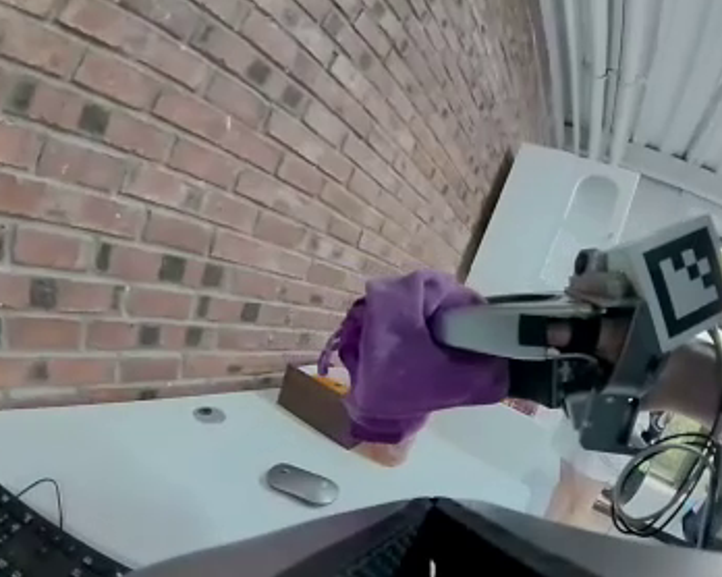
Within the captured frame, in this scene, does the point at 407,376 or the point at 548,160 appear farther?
the point at 548,160

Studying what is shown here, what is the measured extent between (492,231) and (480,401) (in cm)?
129.6

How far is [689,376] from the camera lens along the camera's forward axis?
134mm

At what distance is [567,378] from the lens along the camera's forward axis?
17.5cm

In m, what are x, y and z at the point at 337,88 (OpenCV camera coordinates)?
(-0.062, -0.420, 0.635)

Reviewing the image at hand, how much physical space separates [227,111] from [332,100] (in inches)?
9.19

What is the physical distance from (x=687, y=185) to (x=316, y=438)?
3012 mm

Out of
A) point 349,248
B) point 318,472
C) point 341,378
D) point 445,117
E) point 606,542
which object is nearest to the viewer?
point 606,542

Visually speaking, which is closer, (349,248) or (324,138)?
(324,138)

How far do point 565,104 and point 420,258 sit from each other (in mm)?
1896

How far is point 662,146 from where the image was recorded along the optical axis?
1734mm

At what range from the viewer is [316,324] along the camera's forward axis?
0.829 m

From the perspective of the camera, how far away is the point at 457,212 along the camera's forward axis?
1.223 m

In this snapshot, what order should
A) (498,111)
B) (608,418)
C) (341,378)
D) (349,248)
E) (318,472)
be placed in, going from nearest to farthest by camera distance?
1. (608,418)
2. (318,472)
3. (341,378)
4. (349,248)
5. (498,111)

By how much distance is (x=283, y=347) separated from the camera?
0.763 metres

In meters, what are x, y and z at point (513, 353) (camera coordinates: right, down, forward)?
(0.090, 0.037, 0.169)

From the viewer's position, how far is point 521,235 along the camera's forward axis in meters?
1.264

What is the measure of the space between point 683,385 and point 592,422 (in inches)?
2.96

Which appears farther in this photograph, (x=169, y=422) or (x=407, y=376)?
(x=169, y=422)

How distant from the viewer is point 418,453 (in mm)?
619

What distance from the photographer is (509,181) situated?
134.0 cm

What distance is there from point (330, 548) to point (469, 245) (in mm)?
1487

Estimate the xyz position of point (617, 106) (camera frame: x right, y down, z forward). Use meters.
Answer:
(1.485, -1.219, 1.458)
